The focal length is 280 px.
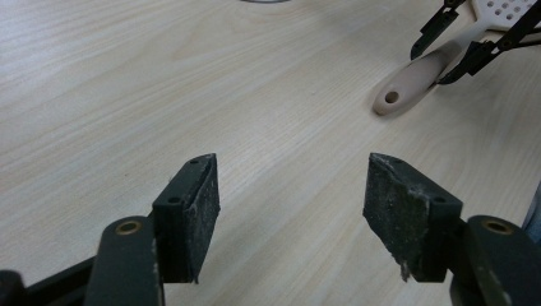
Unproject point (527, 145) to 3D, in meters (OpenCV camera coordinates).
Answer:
(0.219, -0.006, 0.234)

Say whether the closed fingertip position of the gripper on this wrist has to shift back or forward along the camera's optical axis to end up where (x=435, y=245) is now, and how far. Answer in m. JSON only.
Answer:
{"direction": "back", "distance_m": 0.044}

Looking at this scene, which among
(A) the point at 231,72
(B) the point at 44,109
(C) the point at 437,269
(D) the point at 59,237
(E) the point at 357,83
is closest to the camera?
(C) the point at 437,269

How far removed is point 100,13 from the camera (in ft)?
0.66

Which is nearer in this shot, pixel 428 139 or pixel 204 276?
pixel 204 276

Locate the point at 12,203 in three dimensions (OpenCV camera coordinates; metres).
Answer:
(-0.122, 0.024, 0.130)

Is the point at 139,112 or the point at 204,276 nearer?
the point at 204,276

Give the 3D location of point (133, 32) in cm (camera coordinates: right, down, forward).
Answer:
(-10.0, -8.8, 19.9)

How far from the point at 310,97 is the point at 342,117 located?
1.10 inches

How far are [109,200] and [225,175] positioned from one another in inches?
2.39

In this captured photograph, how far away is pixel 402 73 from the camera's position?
227 millimetres

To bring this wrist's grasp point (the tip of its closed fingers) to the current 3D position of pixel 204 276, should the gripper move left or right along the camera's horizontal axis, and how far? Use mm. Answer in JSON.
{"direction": "left", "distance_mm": 41}

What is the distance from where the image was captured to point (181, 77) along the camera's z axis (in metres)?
0.19

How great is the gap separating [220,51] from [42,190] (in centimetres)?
14.2

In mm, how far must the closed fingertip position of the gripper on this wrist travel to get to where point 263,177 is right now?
54

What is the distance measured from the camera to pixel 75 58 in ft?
0.58

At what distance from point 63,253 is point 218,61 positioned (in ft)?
0.49

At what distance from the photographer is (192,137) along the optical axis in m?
0.17

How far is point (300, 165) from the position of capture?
0.17 metres

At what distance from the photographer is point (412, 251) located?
74 millimetres

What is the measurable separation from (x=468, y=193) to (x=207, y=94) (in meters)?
0.20

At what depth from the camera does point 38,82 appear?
0.16m

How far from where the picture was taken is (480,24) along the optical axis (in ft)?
1.03

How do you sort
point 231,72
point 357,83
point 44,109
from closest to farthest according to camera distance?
point 44,109, point 231,72, point 357,83

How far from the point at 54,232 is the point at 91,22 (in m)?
0.15

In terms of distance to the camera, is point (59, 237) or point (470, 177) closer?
point (59, 237)

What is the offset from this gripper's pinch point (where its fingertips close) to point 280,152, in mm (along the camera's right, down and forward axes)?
(-4, -8, 63)
